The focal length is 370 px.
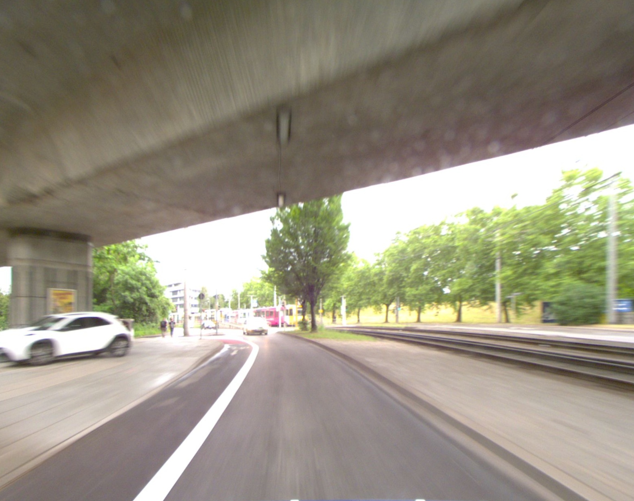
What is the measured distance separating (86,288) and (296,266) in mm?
12621

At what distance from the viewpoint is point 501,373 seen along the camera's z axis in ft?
29.8

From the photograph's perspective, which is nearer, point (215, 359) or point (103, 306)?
point (215, 359)

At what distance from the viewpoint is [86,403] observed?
6.26 m

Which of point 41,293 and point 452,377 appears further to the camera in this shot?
point 41,293

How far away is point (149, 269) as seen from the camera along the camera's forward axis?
42.5 metres

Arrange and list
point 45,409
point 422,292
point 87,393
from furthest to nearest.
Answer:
point 422,292
point 87,393
point 45,409

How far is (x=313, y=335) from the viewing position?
22954mm

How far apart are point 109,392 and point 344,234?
18.1m

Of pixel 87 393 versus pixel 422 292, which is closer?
pixel 87 393

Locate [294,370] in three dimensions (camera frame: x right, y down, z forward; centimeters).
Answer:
(-66, 345, 1029)

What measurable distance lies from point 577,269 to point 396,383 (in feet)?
109

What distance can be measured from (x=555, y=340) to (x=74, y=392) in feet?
64.5

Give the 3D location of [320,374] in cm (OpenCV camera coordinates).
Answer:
(6, 328, 950)

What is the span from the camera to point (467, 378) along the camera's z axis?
327 inches

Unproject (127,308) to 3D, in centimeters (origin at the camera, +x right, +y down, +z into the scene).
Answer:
(-2172, 660, 4068)

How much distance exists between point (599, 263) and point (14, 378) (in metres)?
38.4

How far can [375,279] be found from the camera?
217 ft

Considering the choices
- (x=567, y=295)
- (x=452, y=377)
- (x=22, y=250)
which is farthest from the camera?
(x=567, y=295)

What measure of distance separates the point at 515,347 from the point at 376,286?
55063 mm

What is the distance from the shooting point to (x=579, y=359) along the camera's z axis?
437 inches

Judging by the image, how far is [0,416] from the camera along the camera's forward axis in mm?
5223

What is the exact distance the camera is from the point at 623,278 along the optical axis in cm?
3254
